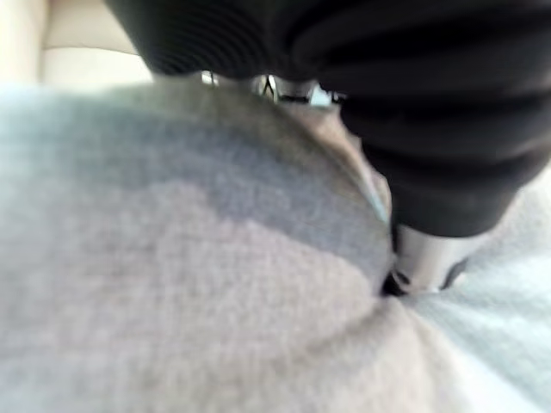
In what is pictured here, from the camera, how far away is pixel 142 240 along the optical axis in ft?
0.197

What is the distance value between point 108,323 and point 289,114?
75 millimetres

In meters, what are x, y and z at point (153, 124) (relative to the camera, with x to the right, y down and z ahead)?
(-0.033, -0.023, 0.067)

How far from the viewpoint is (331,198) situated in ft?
0.266

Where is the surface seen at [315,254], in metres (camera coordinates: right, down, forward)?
(0.009, 0.011, 0.074)

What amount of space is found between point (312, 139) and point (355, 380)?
7.2 cm

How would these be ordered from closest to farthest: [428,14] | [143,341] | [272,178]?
1. [428,14]
2. [143,341]
3. [272,178]

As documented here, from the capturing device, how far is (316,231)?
76mm

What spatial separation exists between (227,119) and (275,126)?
1.5 centimetres

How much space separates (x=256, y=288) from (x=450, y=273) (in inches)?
2.34

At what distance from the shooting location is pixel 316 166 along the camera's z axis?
84 millimetres

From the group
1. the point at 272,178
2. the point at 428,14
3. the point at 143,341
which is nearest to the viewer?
the point at 428,14

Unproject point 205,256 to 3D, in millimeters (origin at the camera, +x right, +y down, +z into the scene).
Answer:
(-20, 11, 68)

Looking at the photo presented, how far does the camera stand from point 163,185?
0.075 metres

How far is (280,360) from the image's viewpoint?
0.208ft

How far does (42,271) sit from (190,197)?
3.8cm

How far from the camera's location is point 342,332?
7.3 centimetres

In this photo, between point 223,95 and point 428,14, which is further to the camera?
point 223,95

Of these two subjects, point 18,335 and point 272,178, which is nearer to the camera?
point 18,335

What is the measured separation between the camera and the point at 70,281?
0.169 feet

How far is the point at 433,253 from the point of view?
7.2 centimetres
